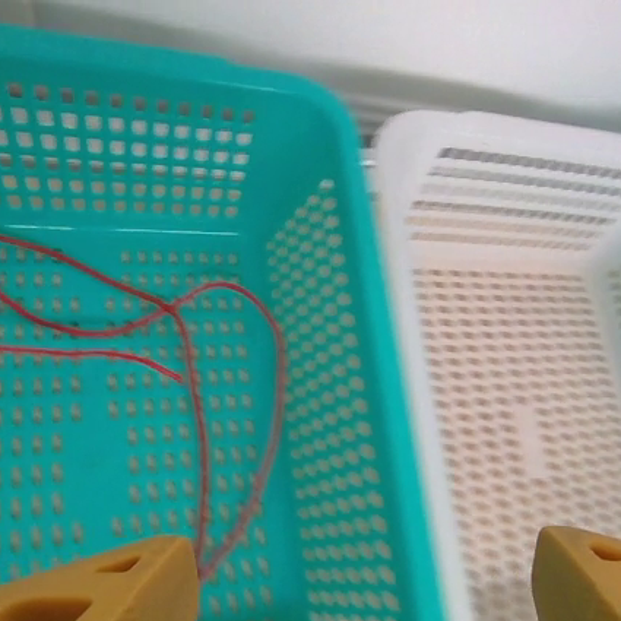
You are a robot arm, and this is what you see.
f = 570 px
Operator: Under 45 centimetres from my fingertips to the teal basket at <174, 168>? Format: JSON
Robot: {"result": true}
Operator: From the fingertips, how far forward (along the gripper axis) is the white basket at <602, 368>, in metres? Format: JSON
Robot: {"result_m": 0.31}
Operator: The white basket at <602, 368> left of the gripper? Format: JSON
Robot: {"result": false}
